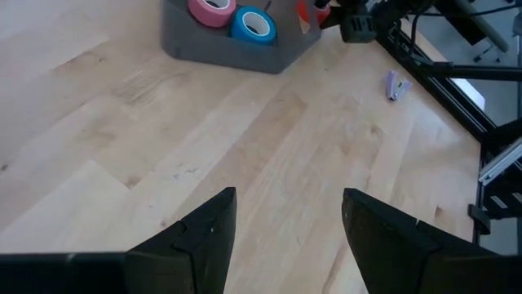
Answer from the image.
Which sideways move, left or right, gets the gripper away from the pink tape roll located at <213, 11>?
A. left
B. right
B. right
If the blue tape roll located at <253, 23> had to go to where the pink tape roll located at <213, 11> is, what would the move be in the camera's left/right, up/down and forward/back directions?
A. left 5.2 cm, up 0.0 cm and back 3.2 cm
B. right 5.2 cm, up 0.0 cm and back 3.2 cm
A. left 5.2 cm, up 0.0 cm and back 3.2 cm
